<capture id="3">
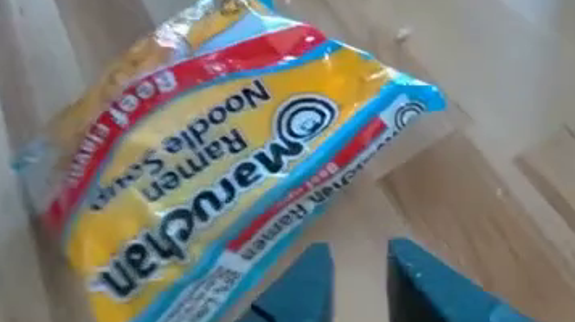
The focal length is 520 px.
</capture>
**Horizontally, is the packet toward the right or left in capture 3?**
Left.

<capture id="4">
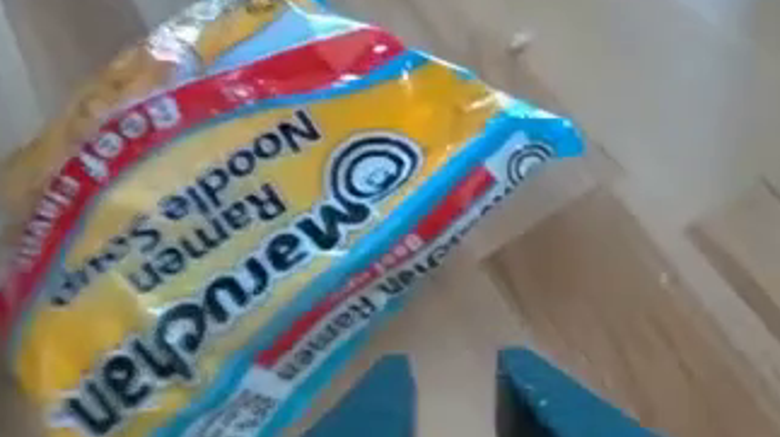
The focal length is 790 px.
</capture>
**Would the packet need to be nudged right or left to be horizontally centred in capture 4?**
Right.

